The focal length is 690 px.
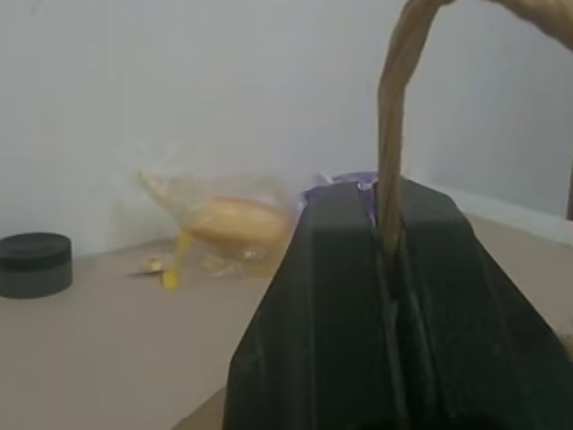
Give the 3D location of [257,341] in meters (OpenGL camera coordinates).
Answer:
(-0.003, -0.012, -0.067)

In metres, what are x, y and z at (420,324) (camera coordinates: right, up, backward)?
(0.012, -0.010, -0.063)

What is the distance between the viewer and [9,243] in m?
0.620

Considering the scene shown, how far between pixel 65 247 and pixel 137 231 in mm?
114

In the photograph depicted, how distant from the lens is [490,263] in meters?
0.071

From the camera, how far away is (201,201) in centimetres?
65.8

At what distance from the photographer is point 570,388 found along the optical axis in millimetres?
61

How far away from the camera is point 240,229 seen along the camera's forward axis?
647 millimetres

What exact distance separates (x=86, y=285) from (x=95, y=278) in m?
0.019

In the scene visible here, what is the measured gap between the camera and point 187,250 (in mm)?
667

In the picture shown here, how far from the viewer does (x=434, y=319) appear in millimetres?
63

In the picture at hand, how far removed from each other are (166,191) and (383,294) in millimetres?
608

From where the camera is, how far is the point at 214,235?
0.650 metres

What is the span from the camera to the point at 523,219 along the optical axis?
859mm

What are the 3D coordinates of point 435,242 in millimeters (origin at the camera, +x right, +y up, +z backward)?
(16, -3, -73)
